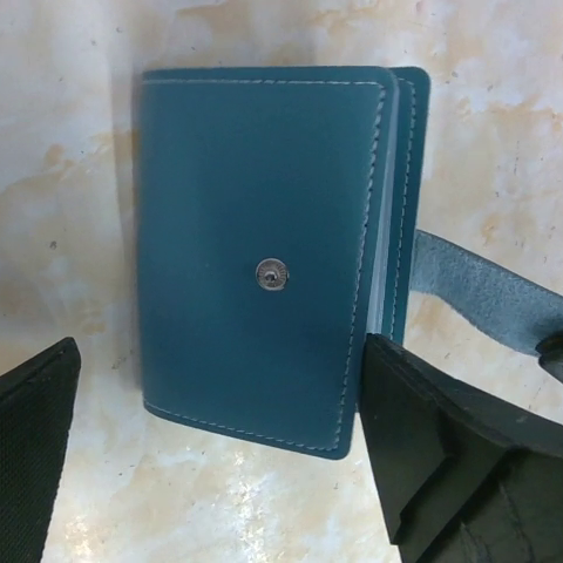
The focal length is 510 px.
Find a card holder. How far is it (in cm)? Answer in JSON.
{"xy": [282, 147], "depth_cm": 12.7}
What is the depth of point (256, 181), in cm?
13.1
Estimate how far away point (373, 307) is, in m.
0.133
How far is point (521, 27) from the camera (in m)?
0.213
